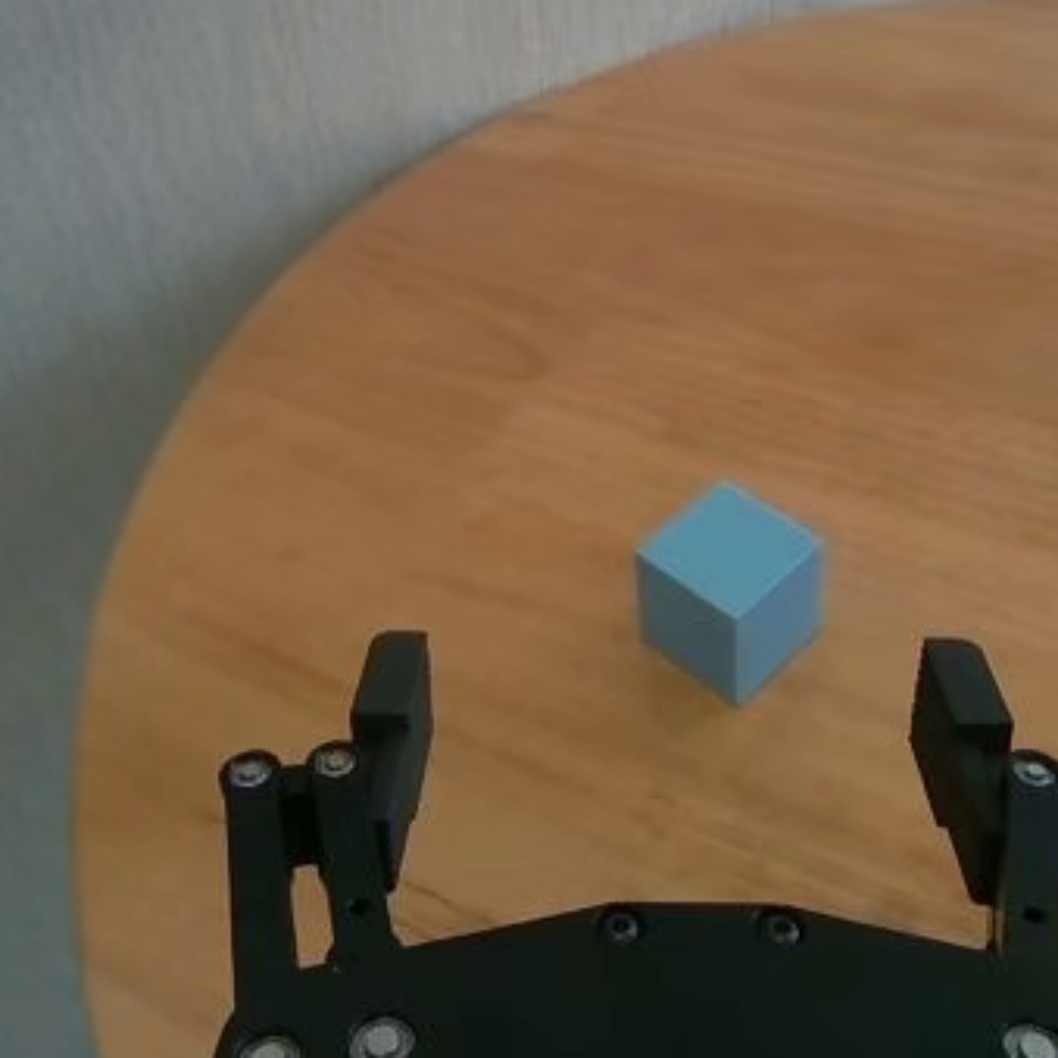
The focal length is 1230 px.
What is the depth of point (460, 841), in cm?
25.1
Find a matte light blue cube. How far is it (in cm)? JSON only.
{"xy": [731, 569], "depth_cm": 26.3}
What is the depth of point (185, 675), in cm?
29.0
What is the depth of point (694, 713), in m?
0.271
